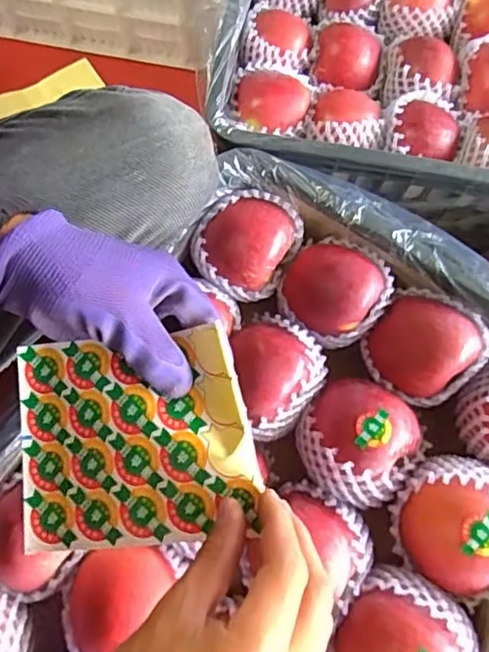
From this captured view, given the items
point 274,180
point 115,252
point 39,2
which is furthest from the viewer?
point 39,2

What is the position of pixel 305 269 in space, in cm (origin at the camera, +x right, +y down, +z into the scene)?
(5.0, -5.2, 46.9)

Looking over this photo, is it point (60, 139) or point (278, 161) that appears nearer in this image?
point (60, 139)

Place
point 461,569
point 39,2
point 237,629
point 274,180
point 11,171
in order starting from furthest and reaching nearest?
point 39,2 > point 274,180 > point 461,569 > point 11,171 > point 237,629

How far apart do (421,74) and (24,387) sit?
1.481 feet

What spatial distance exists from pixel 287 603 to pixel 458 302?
11.45 inches

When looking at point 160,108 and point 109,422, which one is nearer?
point 109,422

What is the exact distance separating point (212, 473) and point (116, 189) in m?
0.186

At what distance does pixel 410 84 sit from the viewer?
1.718ft

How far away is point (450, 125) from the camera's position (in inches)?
20.01

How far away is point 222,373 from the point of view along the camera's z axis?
0.326 m

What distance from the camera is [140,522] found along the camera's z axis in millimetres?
335

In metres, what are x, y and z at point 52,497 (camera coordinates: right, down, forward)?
(-0.112, 0.095, 0.343)

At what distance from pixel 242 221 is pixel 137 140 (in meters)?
0.130

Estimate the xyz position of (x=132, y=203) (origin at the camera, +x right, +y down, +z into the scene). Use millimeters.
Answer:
(-77, -85, 367)

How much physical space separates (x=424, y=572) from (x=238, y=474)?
195 mm

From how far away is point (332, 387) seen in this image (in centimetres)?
46.2

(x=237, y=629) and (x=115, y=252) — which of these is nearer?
(x=237, y=629)

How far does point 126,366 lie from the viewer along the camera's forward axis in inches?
13.32

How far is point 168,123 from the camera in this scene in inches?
14.47

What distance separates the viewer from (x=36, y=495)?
345mm

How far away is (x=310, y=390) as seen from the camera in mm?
455

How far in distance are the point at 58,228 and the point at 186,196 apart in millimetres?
109
